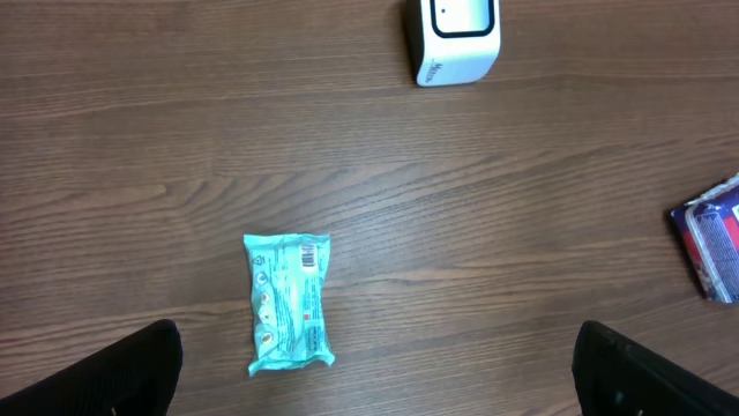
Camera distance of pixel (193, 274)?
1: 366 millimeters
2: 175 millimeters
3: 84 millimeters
1

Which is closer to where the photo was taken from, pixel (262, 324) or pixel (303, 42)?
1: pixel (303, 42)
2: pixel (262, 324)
2

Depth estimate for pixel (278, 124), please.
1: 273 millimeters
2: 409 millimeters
2

